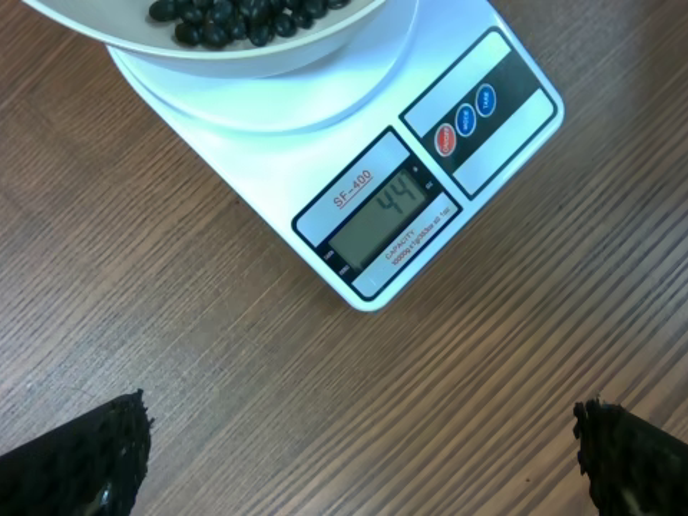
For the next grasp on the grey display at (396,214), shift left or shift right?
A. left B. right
B
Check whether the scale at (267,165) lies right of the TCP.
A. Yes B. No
B
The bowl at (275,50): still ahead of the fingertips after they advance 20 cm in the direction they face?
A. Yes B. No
B
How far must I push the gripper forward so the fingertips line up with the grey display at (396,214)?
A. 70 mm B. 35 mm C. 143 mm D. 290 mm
C
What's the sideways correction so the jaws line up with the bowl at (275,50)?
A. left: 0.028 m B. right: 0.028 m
A
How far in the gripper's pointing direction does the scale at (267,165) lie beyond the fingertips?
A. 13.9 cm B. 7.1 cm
A
